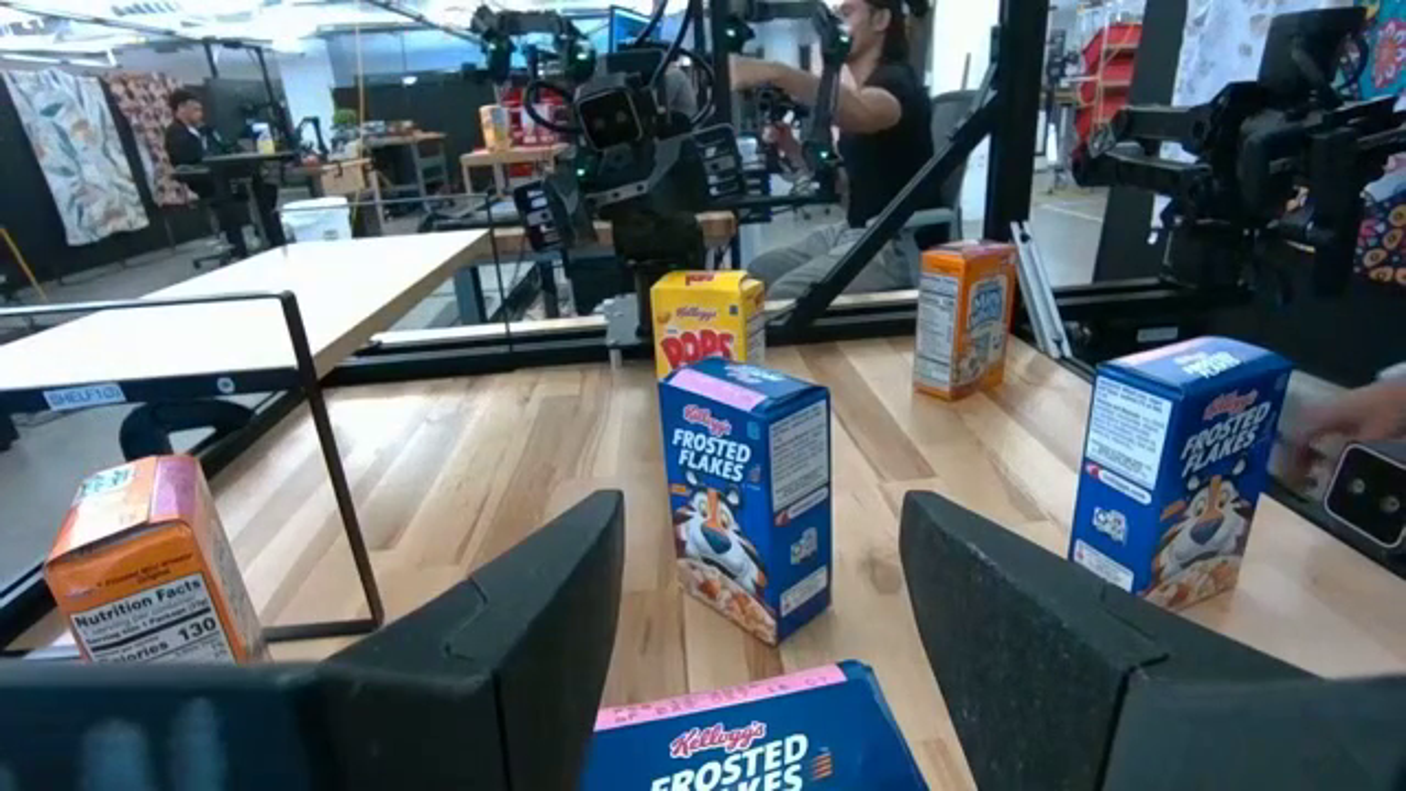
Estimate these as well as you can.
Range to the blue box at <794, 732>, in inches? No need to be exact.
5 in.
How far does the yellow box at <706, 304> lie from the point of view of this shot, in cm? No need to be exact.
47 cm.
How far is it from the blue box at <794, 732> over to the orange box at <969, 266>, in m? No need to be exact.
0.49 m.
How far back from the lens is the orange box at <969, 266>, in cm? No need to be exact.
55 cm.
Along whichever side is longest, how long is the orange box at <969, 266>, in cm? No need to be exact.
13 cm.
